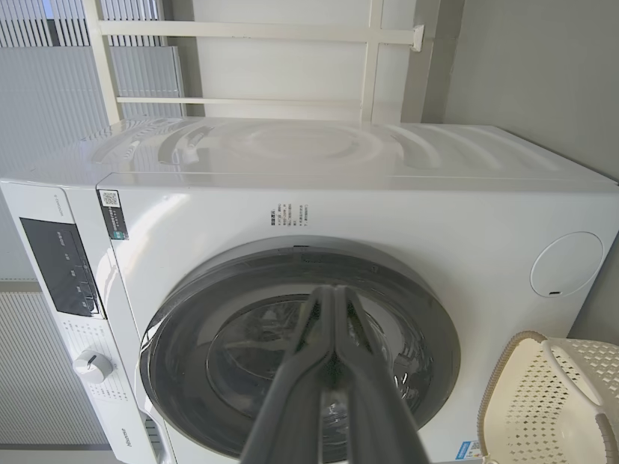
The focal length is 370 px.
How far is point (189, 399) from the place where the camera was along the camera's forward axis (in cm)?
53.5

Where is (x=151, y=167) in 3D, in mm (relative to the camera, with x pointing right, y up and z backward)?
(-202, 83, -473)

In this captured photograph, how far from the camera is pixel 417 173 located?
1.546 ft

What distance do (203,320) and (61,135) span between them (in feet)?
3.499

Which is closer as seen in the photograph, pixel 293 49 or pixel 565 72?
pixel 565 72

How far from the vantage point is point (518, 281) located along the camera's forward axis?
47.8 centimetres

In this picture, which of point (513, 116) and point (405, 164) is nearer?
point (405, 164)

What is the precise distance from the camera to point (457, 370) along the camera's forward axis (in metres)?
0.502

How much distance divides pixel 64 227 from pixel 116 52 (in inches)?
35.18

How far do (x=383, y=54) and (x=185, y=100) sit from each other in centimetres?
62.9

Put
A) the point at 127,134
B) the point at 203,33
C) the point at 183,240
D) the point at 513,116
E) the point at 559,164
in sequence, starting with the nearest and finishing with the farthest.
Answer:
the point at 183,240
the point at 559,164
the point at 127,134
the point at 513,116
the point at 203,33

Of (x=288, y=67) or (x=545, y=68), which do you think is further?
(x=288, y=67)

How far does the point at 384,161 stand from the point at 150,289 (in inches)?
14.10

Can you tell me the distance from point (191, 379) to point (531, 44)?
2.718 ft

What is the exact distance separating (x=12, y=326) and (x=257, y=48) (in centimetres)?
149.2

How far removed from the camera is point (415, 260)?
0.464 meters

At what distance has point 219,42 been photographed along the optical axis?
3.556 feet

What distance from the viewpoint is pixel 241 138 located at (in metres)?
0.608

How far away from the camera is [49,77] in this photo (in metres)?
1.105

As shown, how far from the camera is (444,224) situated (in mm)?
440

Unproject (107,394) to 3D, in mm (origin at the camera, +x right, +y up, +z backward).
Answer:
(-320, -257, -575)

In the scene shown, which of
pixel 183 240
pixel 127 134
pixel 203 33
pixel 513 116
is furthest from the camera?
pixel 203 33

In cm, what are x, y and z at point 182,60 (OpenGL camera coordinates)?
(-38.3, 51.8, -110.7)
